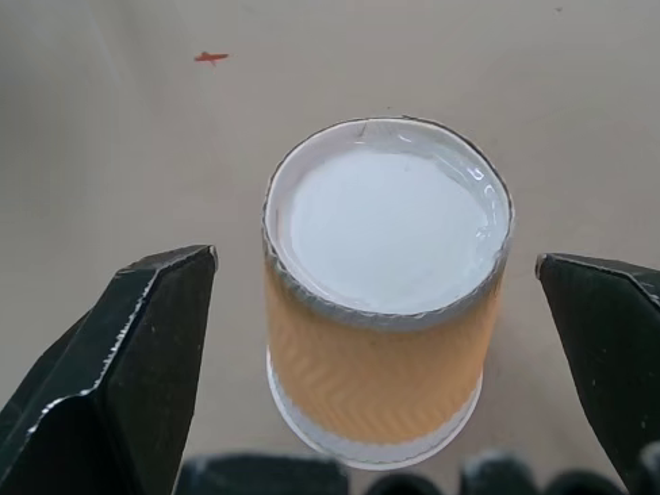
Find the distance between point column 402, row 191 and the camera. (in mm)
119 millimeters
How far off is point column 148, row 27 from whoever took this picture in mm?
290 millimeters
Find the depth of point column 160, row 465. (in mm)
70 millimeters
